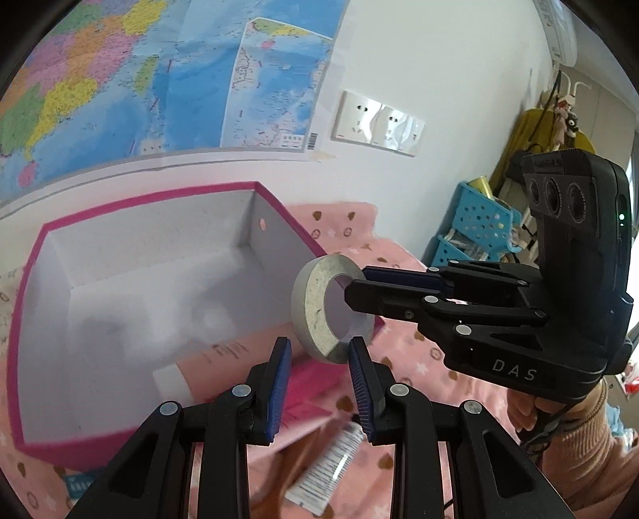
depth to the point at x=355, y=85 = 0.318 m
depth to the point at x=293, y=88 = 0.277 m
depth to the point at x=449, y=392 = 0.243 m
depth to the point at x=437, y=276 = 0.137 m
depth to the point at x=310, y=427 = 0.160 m
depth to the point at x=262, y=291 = 0.303 m
